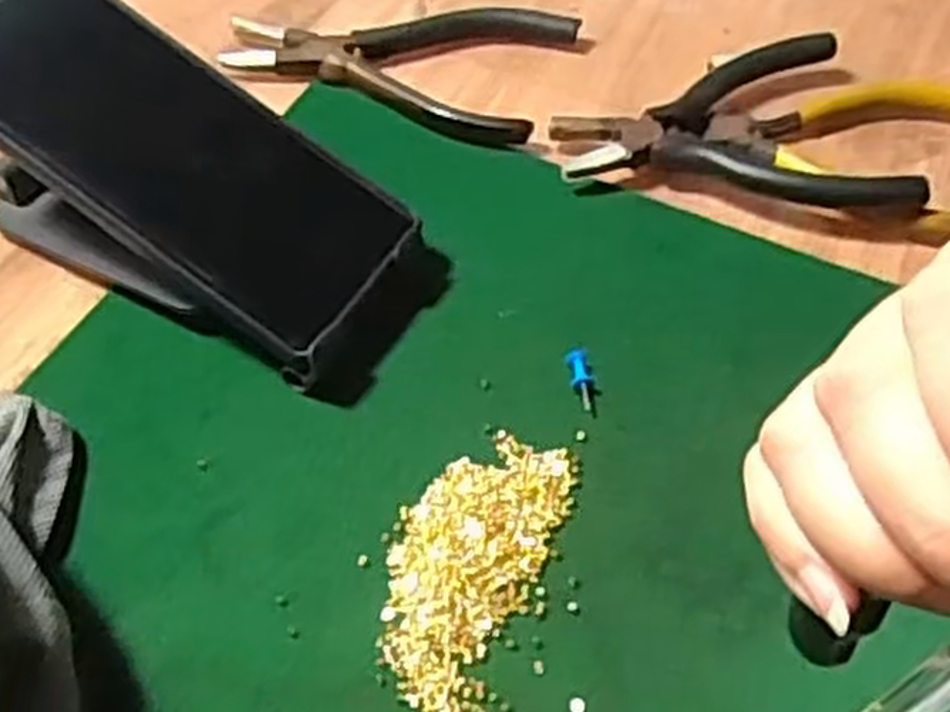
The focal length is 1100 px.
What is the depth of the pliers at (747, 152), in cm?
41.5
